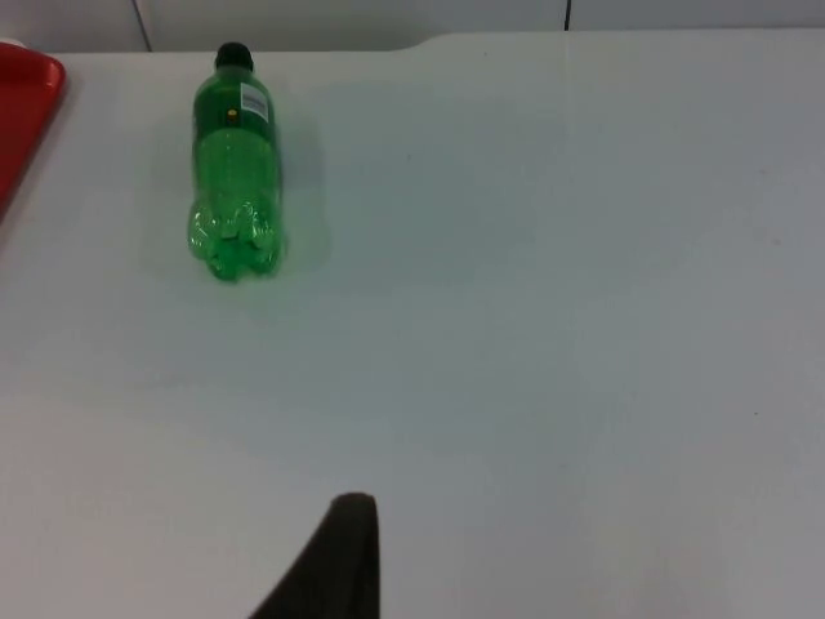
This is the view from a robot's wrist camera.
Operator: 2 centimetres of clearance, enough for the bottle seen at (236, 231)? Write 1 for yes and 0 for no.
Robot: 0
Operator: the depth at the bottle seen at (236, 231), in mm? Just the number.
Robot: 514
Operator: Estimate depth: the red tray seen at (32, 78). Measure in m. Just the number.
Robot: 0.698
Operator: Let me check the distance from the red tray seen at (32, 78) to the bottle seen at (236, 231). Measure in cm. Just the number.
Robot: 32.7
